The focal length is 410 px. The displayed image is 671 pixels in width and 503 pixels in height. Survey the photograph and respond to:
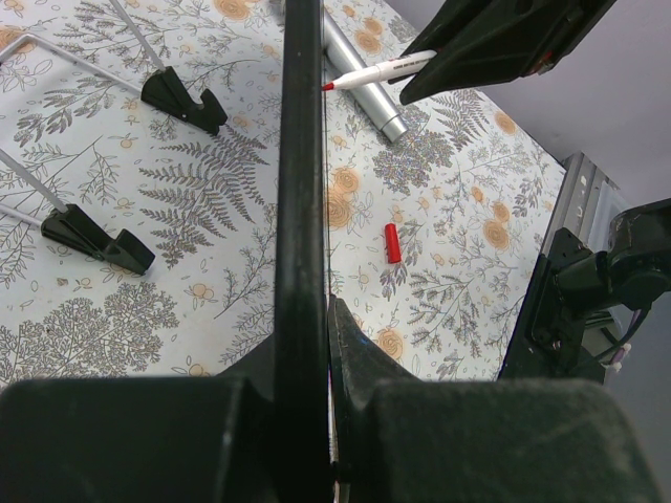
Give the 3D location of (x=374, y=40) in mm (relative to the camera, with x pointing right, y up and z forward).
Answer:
(64, 290, 552)

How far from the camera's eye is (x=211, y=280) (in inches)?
12.67

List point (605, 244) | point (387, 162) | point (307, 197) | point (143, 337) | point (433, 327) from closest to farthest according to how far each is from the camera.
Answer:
point (307, 197), point (143, 337), point (433, 327), point (387, 162), point (605, 244)

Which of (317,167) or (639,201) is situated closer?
(317,167)

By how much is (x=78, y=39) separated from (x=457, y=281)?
426 mm

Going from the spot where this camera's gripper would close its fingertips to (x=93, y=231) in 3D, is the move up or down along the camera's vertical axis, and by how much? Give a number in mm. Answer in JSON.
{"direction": "up", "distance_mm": 34}

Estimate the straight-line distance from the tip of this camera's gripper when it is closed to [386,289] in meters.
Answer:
0.25

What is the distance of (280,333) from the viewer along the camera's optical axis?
0.07 m

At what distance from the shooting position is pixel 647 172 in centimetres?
63.5

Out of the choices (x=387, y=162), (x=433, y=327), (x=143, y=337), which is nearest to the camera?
(x=143, y=337)

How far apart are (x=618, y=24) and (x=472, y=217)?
1.097 ft

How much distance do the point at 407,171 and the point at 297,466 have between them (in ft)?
1.44

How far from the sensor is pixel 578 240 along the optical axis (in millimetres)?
556

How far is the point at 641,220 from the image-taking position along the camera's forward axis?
1.335 feet

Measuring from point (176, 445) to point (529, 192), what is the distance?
616 millimetres

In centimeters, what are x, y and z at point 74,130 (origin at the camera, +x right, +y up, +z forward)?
(-20.1, 9.9, 32.4)

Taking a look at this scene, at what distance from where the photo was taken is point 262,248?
1.157ft

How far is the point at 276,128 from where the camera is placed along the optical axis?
16.29 inches

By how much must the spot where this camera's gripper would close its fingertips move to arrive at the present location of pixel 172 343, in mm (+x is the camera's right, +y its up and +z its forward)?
(-109, -44, 142)

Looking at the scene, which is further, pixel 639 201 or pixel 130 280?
pixel 639 201

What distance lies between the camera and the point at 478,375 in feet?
1.30

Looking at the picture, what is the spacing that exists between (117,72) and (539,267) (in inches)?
19.64

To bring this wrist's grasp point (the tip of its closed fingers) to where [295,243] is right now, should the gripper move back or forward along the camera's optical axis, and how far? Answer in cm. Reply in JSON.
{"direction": "back", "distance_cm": 8.0}

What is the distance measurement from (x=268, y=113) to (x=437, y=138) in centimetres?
22.6

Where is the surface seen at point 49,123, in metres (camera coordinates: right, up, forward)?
(-0.217, 0.103, 0.317)

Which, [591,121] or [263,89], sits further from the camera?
[591,121]

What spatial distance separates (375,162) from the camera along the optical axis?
0.46 meters
